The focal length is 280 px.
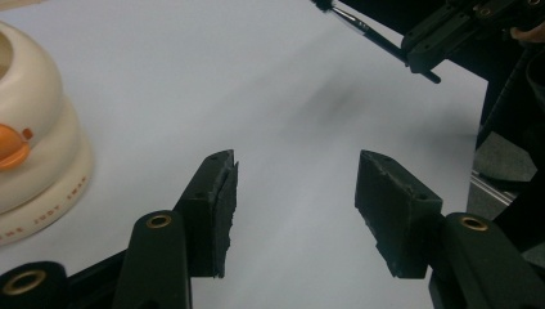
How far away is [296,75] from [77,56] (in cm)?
23.5

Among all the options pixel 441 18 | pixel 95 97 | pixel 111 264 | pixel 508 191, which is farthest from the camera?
pixel 508 191

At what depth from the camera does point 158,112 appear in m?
0.262

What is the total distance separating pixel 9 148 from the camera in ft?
0.395

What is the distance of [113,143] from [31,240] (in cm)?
8.7

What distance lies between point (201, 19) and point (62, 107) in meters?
0.258

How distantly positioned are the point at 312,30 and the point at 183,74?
0.735 feet

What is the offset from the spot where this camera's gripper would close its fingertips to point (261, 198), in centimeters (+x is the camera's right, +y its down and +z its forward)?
(-1.9, 3.0, 12.3)

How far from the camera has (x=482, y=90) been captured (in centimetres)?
45.0

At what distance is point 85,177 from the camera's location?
0.624ft

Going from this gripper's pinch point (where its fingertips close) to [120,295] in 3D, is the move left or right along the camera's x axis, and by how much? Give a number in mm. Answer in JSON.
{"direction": "left", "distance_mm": 36}

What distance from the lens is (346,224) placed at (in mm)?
243

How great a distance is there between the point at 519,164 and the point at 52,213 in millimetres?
1844

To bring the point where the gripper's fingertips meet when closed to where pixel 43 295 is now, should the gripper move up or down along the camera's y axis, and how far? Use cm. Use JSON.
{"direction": "down", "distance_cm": 1.7}

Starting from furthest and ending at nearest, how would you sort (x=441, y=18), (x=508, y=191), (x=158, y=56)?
(x=508, y=191)
(x=158, y=56)
(x=441, y=18)

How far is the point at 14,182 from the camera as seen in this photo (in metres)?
0.138

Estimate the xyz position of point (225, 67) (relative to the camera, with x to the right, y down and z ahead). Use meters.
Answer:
(-0.055, -0.101, 0.323)

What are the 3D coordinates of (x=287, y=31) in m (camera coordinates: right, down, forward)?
(0.021, -0.177, 0.402)

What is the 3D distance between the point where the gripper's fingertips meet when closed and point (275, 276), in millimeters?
121

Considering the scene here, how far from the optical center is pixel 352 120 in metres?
0.325

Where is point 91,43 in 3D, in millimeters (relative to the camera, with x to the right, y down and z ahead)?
(-191, -118, 292)

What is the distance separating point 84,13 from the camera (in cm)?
31.6

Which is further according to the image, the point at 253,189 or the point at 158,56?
the point at 158,56

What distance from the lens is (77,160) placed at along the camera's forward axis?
7.12 inches

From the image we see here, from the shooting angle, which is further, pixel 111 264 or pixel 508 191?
pixel 508 191

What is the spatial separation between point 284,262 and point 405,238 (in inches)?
6.01
